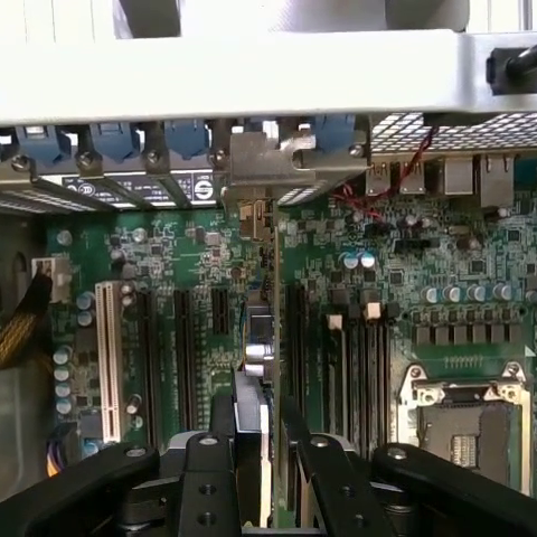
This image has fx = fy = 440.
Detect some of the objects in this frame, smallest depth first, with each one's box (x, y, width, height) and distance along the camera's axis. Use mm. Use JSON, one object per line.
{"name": "blue plastic clip", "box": [164, 120, 45, 40], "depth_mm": 122}
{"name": "blue plastic clip", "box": [91, 123, 49, 40], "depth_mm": 122}
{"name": "blue plastic clip", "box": [311, 114, 44, 39], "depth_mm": 122}
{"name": "blue plastic clip", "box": [16, 126, 56, 41], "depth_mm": 122}
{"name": "red wire", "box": [332, 126, 107, 93], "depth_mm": 223}
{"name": "white PCI slot", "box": [95, 282, 28, 160], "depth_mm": 233}
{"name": "black memory slot", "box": [211, 289, 19, 47], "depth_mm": 239}
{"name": "black memory slot", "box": [173, 290, 25, 141], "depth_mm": 239}
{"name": "black memory slot", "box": [138, 291, 24, 156], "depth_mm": 242}
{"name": "black memory slot", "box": [335, 321, 55, 138], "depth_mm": 243}
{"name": "black memory slot", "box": [284, 284, 25, 132], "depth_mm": 243}

